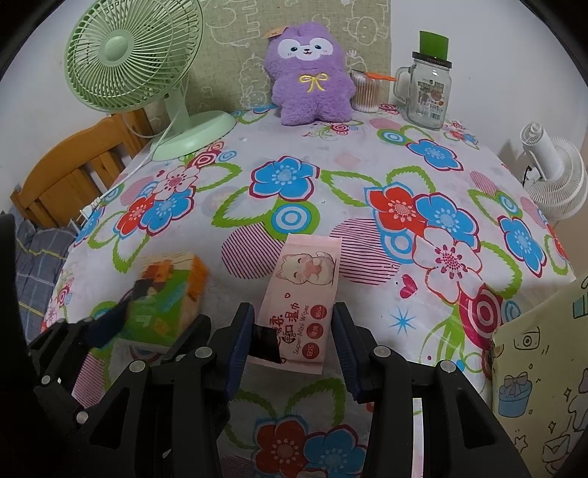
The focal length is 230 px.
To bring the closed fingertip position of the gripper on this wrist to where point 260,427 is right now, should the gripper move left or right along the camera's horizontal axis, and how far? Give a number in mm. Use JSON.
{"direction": "left", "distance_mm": 19}

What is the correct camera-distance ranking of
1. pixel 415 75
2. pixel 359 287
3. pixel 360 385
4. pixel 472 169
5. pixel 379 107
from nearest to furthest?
pixel 360 385, pixel 359 287, pixel 472 169, pixel 415 75, pixel 379 107

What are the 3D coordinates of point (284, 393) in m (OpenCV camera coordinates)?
(-0.004, 0.082, 0.113)

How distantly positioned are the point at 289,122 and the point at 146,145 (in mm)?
323

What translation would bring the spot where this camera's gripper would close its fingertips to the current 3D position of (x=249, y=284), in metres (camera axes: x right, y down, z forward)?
(-0.032, -0.013, 0.030)

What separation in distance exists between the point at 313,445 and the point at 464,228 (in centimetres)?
21.5

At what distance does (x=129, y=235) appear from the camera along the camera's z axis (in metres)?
0.207

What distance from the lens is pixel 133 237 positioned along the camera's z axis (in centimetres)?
20.5

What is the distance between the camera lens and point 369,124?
12.15 inches

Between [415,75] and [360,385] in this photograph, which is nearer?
[360,385]

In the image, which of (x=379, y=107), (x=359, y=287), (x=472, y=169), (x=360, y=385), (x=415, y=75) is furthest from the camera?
(x=379, y=107)

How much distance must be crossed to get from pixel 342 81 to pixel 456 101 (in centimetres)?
35.4

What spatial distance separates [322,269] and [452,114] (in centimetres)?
58.1

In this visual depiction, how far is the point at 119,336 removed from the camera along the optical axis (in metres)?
0.115

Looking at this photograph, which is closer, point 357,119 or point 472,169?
point 472,169

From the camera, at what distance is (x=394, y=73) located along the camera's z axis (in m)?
0.333

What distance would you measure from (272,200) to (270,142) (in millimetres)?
132

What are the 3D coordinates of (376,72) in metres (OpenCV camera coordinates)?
(0.178, -0.377, 0.339)

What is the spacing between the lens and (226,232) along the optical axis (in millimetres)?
192

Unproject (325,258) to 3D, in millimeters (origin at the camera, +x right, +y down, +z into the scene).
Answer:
(21, 4, 138)

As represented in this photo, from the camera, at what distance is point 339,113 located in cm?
30.1

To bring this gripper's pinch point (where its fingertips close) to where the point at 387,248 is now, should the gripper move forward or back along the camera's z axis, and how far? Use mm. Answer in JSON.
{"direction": "forward", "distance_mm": 37}

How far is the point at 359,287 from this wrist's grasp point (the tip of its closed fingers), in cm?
5.1

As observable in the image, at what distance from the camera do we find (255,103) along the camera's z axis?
0.405 metres

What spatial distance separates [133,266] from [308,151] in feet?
0.783

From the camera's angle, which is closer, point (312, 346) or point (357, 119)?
point (312, 346)

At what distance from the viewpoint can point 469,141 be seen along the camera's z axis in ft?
0.937
